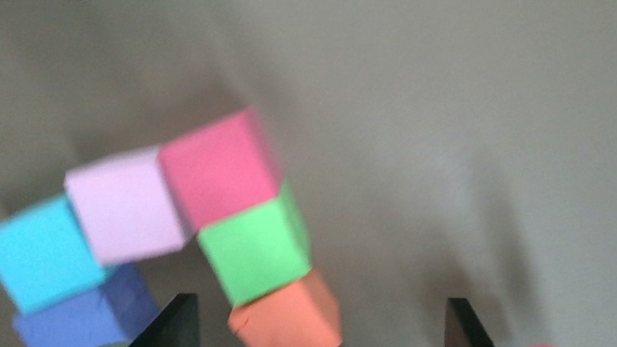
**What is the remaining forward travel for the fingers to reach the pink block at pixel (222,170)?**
Looking down the gripper's axis, the fingertips are behind the pink block at pixel (222,170) by 11.3 cm.

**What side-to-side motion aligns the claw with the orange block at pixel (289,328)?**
Seen from the wrist camera, the orange block at pixel (289,328) is offset from the fingertips by 3.3 cm left.

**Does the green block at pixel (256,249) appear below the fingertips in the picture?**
No.

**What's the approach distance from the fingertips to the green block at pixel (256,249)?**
The remaining forward travel before the fingers are even with the green block at pixel (256,249) is 12.1 cm.

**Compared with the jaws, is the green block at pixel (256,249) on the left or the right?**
Relative to the end effector, the green block at pixel (256,249) falls on the left.

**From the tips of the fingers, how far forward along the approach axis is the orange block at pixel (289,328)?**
The axial distance from the jaws to the orange block at pixel (289,328) is 13.0 cm.

